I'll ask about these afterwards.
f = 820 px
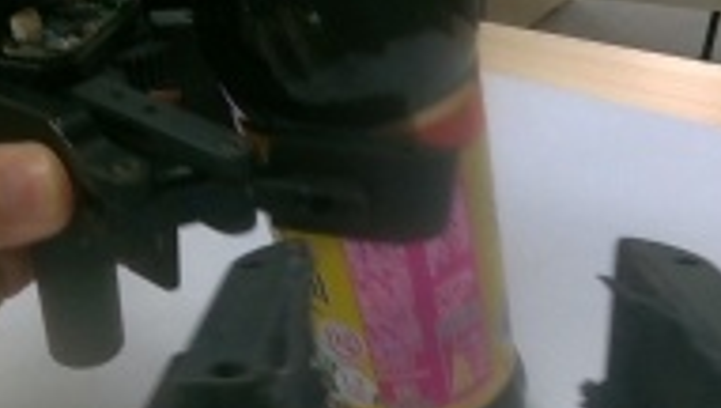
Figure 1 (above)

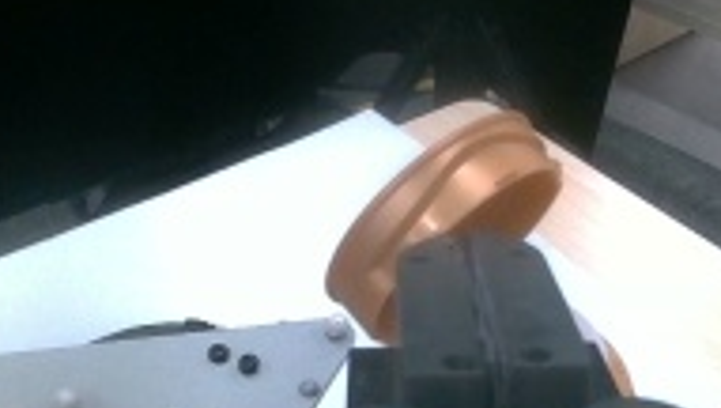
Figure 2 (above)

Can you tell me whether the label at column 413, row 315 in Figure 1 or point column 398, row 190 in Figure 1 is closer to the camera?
Should be point column 398, row 190 in Figure 1.

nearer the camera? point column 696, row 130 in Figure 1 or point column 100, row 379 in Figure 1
Going with point column 100, row 379 in Figure 1.

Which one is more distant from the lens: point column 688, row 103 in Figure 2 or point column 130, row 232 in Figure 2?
Point column 688, row 103 in Figure 2, I'd say.

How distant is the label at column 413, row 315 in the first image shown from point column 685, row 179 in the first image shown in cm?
Just about 21.4 centimetres.

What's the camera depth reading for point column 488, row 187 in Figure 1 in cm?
20.4 centimetres.

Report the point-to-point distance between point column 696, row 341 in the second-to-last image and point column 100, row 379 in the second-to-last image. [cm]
I'd say 29.2 centimetres.

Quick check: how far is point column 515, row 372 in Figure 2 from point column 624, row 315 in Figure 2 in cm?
Close to 39.2 centimetres.

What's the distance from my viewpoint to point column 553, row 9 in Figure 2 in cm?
Looks like 141.0 centimetres.

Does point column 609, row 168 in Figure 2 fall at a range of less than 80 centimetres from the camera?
Nope

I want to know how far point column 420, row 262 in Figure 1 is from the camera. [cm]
It's about 19.6 centimetres away.

